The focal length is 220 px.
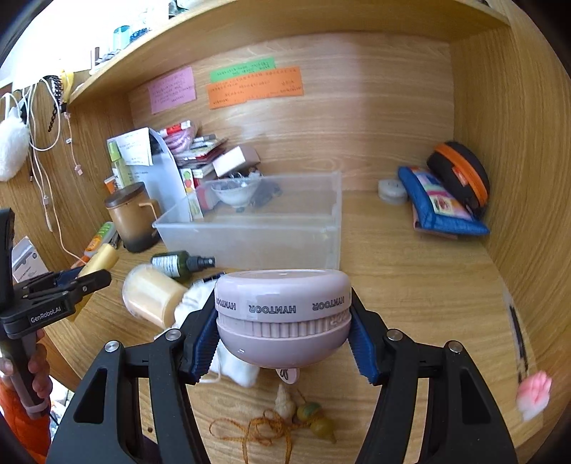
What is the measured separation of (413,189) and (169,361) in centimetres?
38.3

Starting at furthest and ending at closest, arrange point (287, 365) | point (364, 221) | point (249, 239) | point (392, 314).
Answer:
point (364, 221) → point (249, 239) → point (392, 314) → point (287, 365)

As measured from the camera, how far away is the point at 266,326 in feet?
0.240

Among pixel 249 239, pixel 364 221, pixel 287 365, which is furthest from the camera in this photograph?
pixel 364 221

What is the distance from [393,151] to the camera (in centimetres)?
38.6

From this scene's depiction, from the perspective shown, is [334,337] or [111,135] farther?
[111,135]

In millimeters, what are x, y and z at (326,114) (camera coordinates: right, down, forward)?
(87, -243, 382)

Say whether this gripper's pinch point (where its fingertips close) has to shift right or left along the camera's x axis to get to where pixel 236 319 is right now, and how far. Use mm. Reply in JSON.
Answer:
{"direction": "left", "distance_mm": 18}

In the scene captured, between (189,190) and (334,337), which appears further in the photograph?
(189,190)

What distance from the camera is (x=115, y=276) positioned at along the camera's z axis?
30.8 centimetres

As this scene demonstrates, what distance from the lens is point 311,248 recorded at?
23.6 centimetres

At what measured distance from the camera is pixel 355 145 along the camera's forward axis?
1.320 ft

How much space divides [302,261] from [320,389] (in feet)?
0.470

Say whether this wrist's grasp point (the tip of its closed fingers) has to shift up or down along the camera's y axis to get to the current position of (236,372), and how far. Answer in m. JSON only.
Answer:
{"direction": "down", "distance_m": 0.068}

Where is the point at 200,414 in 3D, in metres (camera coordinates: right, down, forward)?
(-0.071, 0.155, 0.136)

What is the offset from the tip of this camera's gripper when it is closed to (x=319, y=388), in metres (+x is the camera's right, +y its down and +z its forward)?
(0.031, 0.092, 0.024)

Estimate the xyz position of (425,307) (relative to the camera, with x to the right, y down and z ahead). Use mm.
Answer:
(160, 78, 198)

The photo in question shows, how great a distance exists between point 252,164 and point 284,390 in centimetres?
41.3

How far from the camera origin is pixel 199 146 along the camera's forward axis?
402mm

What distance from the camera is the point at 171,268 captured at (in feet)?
0.870

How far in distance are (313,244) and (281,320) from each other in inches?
6.48

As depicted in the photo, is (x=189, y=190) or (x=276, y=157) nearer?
(x=189, y=190)

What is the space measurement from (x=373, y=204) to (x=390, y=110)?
197 millimetres

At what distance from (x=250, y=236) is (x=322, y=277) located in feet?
0.582

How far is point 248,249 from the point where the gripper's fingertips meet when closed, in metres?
0.143

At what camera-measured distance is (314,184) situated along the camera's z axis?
35.5 cm

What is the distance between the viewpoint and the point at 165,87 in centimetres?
39.2
